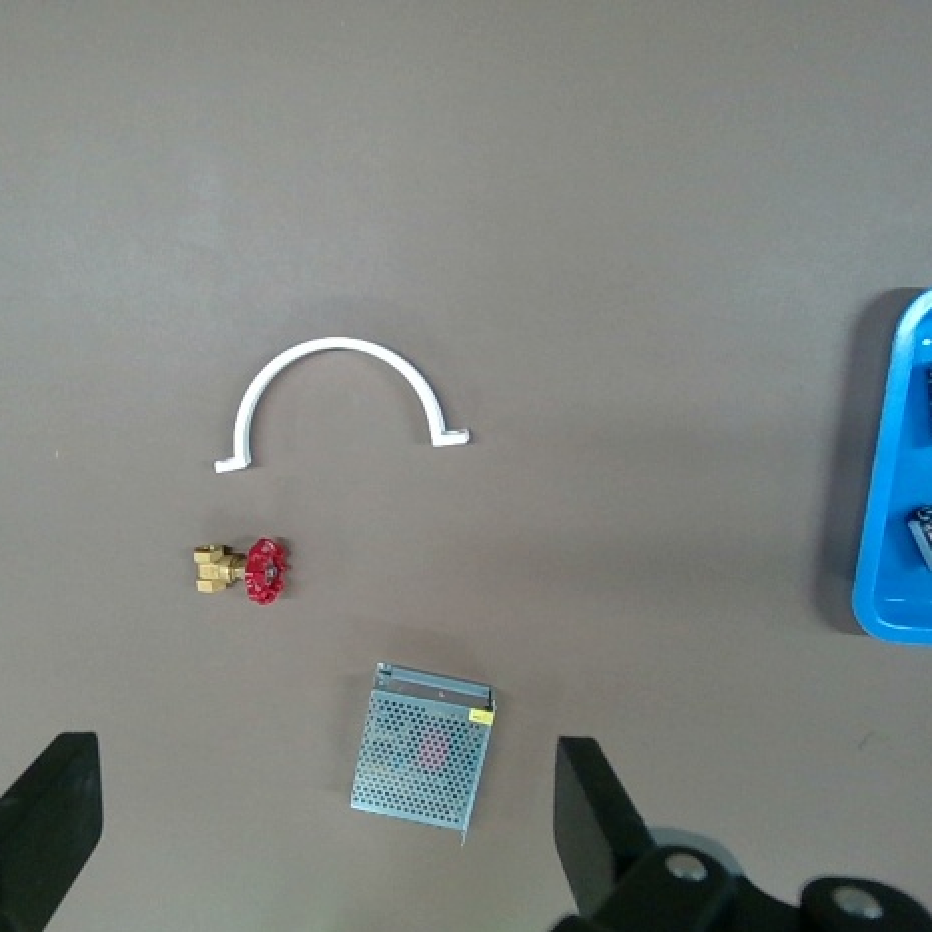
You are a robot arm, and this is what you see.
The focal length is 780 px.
[request] For the fingers to point straight at the white half-round clamp at pixel (442, 438), how much horizontal and vertical travel is needed?
[reply] right 60 mm, up 62 mm
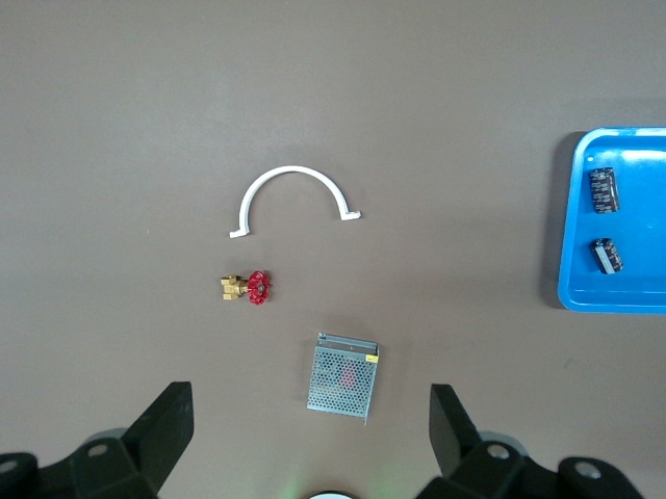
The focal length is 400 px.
[request] For the fingers to point straight at the white half-round clamp at pixel (346, 215), how much horizontal and vertical travel is needed?
[reply] right 24 mm, up 80 mm
